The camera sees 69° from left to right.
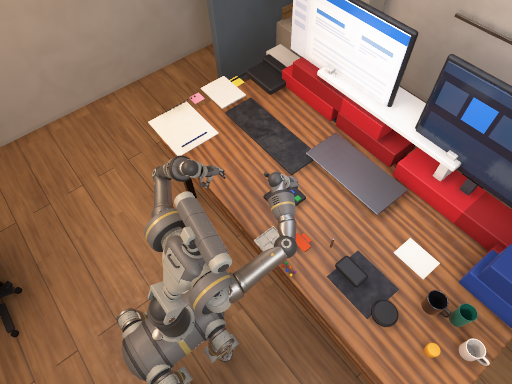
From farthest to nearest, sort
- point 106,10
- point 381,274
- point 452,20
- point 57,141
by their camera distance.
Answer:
point 57,141 → point 106,10 → point 452,20 → point 381,274

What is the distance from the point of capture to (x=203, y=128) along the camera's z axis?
235.1 cm

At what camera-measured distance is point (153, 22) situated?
3.486m

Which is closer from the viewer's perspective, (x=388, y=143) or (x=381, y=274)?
(x=381, y=274)

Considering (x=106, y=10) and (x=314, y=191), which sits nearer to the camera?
(x=314, y=191)

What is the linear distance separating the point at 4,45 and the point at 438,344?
3.480 meters

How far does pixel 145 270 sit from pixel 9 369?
0.983 metres

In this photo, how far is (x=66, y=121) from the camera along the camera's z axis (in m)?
3.490

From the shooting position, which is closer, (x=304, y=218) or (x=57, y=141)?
(x=304, y=218)

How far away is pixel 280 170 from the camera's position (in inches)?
84.89

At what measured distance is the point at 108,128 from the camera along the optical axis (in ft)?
11.223

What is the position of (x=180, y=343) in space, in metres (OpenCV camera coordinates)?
(-0.373, 0.747, 1.825)

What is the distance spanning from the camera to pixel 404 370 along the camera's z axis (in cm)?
155.4

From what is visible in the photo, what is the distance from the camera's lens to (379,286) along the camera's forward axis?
1.750 metres

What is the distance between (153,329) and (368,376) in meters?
1.033

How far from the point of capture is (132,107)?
3.565m

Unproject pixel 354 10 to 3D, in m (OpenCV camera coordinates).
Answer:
(0.486, -0.896, 1.826)

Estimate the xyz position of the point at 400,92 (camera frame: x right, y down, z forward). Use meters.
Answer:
(0.808, -0.556, 2.067)

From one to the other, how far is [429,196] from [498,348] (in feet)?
2.476

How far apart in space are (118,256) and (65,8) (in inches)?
79.04

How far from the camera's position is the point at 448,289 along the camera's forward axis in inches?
68.38

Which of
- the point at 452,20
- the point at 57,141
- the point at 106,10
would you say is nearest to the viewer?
the point at 452,20

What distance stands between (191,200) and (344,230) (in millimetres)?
877
